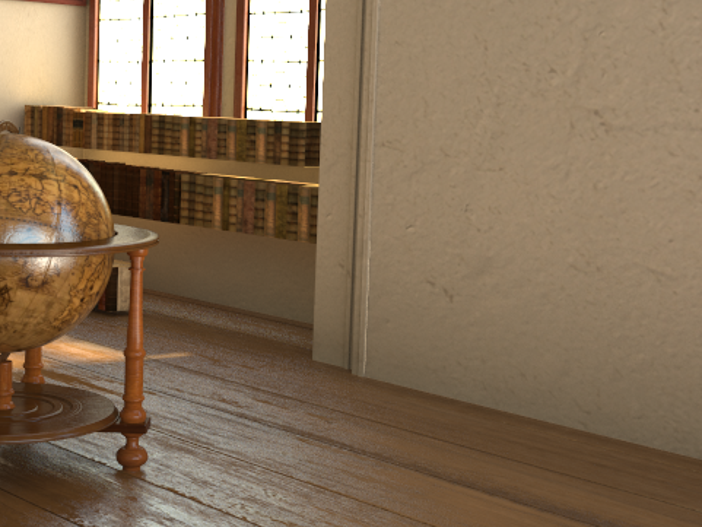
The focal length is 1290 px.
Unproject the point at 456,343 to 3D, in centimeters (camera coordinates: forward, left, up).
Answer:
(701, -56, -43)

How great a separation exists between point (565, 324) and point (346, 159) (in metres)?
1.80

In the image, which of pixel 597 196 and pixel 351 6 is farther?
pixel 351 6

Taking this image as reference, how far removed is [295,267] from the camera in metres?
9.30

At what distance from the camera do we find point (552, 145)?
650 cm

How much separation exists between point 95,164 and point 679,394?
207 inches

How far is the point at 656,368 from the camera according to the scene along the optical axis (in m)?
6.18

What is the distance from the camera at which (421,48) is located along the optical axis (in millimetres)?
7054

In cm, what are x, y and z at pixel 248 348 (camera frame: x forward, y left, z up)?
(820, 65, -54)

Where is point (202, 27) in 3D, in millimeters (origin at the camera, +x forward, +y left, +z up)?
(9854, 1145, 1820)

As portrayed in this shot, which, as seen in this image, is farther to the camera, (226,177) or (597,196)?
(226,177)

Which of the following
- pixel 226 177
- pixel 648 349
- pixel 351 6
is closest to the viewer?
pixel 648 349

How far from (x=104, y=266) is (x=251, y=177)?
174 inches

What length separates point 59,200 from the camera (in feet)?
16.4

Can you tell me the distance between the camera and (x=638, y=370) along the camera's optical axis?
624 centimetres

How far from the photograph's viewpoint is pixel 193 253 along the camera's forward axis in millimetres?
10112

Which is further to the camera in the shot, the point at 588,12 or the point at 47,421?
the point at 588,12

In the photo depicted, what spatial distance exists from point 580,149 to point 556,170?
0.55 feet

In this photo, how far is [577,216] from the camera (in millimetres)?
6425

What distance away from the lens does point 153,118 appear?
9.31 meters

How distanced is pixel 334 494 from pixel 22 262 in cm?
154

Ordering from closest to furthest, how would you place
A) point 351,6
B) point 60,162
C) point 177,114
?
point 60,162, point 351,6, point 177,114

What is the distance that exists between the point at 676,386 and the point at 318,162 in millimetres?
3232
